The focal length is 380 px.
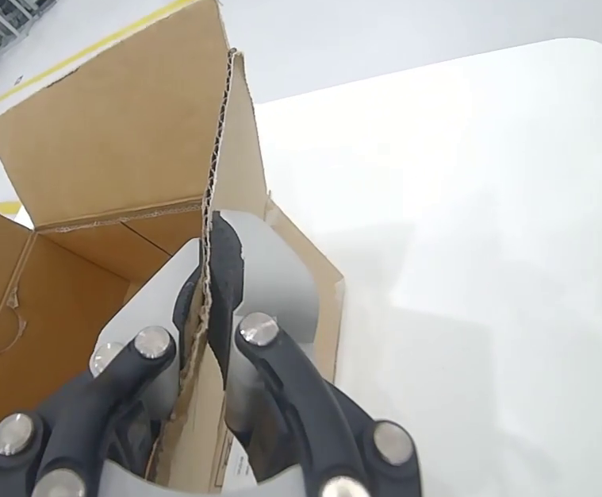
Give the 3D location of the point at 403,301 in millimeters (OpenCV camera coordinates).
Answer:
(83, 46, 352)

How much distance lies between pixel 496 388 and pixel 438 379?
39mm

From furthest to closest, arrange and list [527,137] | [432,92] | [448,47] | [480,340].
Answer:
[448,47]
[432,92]
[527,137]
[480,340]

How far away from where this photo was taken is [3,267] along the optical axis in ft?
1.103

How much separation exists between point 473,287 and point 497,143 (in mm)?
138

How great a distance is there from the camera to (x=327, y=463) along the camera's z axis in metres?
0.069

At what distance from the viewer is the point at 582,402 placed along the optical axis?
281 mm

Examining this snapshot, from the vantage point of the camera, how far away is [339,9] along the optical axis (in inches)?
60.97

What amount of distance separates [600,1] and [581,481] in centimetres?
134.4

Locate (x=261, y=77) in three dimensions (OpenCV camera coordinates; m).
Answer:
(-0.172, -0.708, 1.571)

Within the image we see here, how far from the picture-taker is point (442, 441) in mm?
299

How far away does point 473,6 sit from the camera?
129.0cm

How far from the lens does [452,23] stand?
4.258 ft

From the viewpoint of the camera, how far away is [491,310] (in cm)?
32.5

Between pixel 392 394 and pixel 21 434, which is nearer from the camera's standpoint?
pixel 21 434

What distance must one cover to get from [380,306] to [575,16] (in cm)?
124.0

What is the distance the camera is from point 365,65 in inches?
53.92

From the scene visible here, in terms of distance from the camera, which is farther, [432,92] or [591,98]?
[432,92]

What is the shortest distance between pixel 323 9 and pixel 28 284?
164.6 centimetres

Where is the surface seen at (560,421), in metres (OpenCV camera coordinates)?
(0.168, 0.114, 0.281)

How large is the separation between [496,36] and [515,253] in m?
1.148

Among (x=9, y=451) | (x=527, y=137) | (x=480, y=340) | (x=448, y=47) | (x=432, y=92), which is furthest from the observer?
(x=448, y=47)

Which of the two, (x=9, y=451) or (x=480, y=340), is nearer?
(x=9, y=451)
